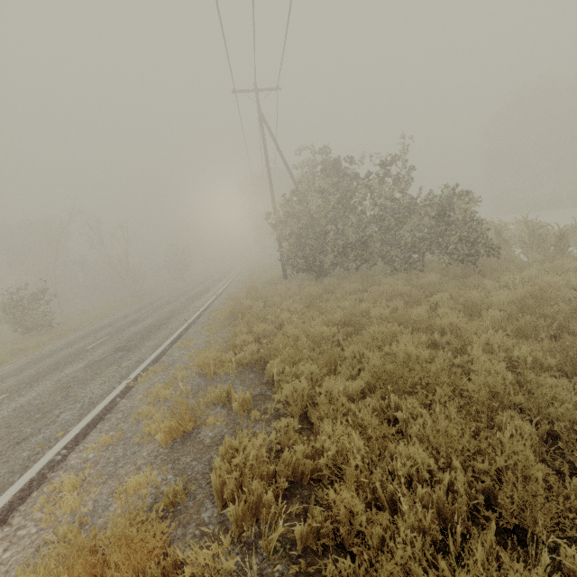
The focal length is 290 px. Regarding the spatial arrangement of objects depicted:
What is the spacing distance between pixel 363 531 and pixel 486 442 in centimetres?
154

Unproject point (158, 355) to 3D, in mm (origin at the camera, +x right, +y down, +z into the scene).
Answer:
(-4011, 2068, 8883)

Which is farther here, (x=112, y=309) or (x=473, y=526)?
(x=112, y=309)

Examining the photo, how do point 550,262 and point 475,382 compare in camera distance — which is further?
point 550,262

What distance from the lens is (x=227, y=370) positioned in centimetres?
665

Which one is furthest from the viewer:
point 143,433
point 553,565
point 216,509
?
point 143,433

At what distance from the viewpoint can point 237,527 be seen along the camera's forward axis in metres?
2.83

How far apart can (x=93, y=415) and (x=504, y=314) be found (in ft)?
28.4

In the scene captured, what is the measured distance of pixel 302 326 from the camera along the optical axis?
7902mm

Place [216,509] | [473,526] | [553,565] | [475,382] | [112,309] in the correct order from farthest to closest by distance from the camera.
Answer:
[112,309] → [475,382] → [216,509] → [473,526] → [553,565]

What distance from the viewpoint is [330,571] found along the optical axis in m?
2.47

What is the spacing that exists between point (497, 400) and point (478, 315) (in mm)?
3861

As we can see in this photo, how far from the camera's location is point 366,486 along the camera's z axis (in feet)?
10.1

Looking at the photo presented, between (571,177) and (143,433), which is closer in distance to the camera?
(143,433)

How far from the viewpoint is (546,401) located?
3498 mm

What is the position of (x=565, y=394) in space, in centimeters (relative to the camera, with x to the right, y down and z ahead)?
(352, 134, 366)

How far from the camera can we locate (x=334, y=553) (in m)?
2.65

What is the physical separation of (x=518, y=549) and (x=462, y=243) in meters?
10.5

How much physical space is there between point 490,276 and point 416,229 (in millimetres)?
3679

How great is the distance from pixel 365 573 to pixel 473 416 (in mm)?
2132

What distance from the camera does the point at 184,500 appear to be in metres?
3.34
